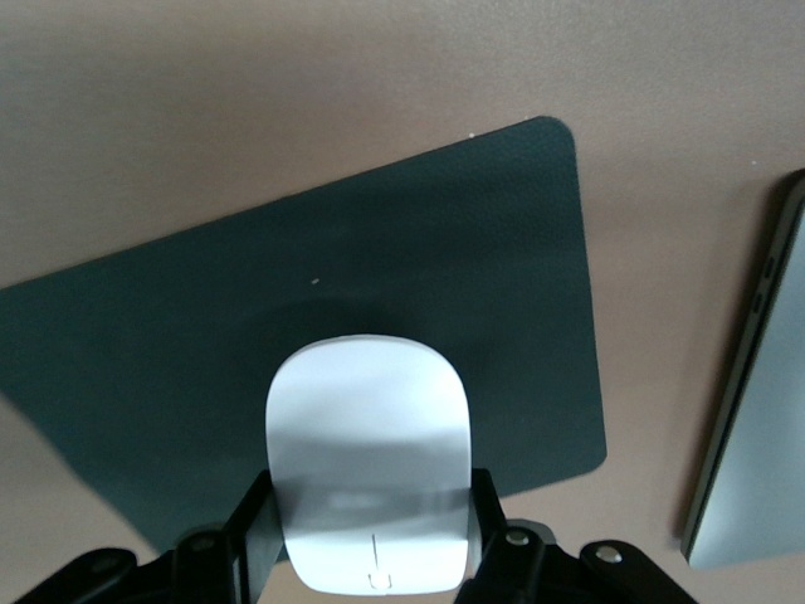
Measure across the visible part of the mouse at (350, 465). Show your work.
True span ≈ 5.9 cm
Edges: (269, 468), (470, 462)
Apparent span = sqrt((470 - 269)^2 + (468 - 462)^2) = 201 px
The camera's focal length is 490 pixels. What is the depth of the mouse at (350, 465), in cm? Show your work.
Distance from the camera = focal length * true span / apparent span = 490 * 5.9 / 201 = 14.4 cm
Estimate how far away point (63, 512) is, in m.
0.200
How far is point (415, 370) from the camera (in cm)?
13.4
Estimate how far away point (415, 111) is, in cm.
14.1
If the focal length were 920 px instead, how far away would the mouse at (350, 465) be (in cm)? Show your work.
Distance from the camera = focal length * true span / apparent span = 920 * 5.9 / 201 = 27.0 cm
